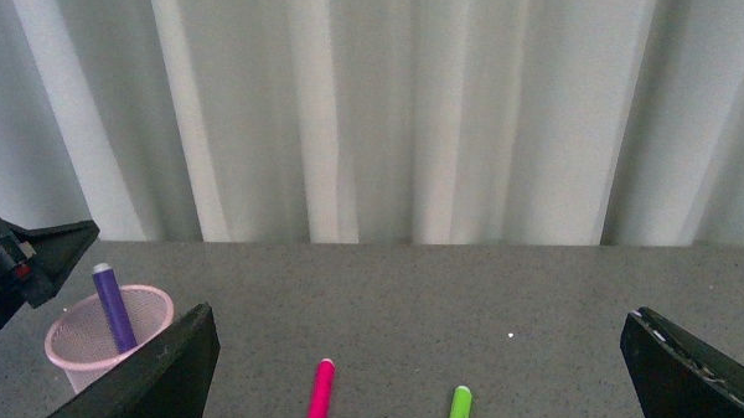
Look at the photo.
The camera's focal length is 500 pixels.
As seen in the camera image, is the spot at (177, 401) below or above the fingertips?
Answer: below
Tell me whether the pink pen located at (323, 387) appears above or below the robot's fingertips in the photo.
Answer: below
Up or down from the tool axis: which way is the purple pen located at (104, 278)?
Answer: down
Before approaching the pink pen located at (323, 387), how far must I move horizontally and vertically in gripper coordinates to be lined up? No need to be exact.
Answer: left: 5 cm; down: 28 cm
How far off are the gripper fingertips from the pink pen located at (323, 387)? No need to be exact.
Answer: 36 cm
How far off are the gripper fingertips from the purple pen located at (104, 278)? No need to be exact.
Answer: 36 cm
